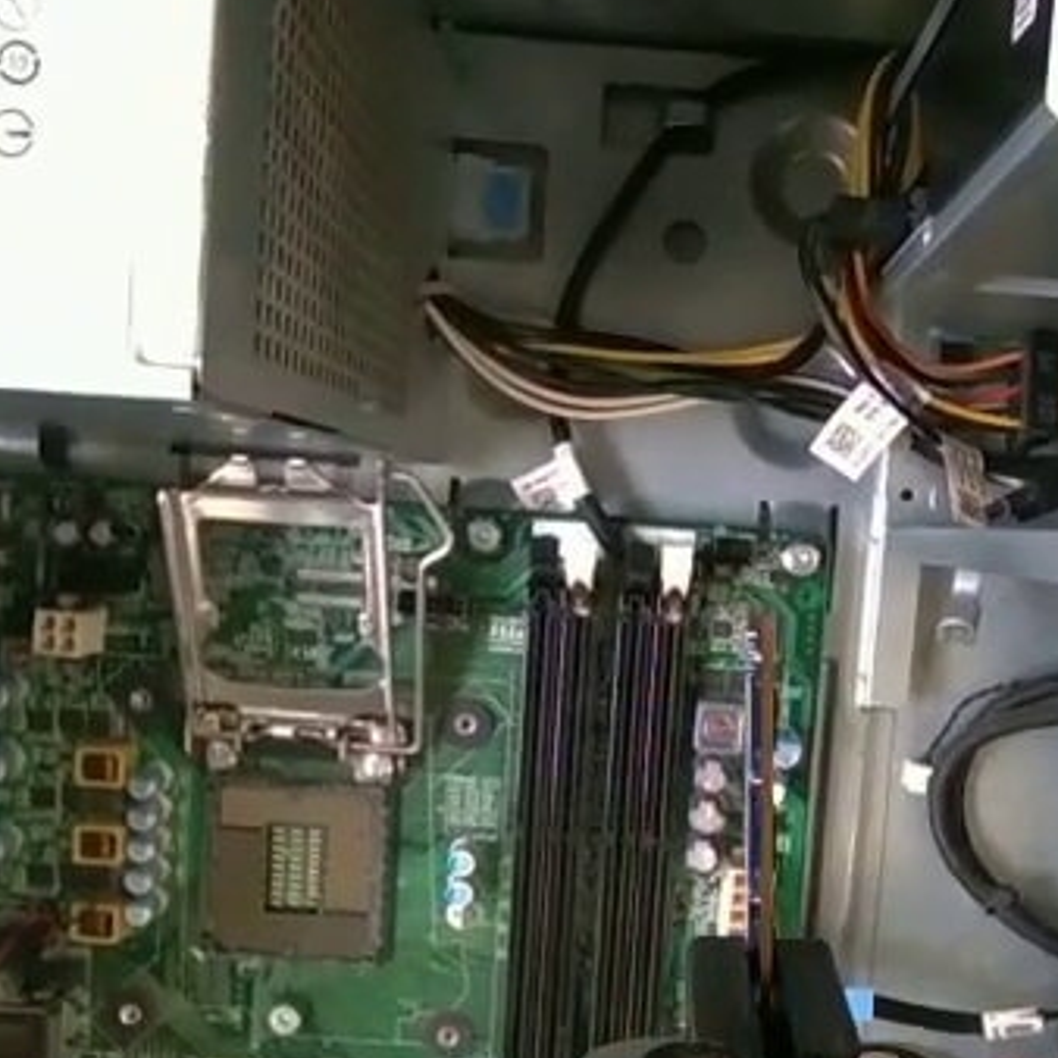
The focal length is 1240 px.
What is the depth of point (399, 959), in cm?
29.1
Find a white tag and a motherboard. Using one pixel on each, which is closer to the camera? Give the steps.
White tag: at (865, 424), depth ≈ 25.7 cm
Motherboard: at (176, 774), depth ≈ 28.5 cm
Comparison: 25.7 < 28.5
Closer to the camera: white tag
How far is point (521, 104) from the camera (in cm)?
28.3
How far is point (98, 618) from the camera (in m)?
0.278
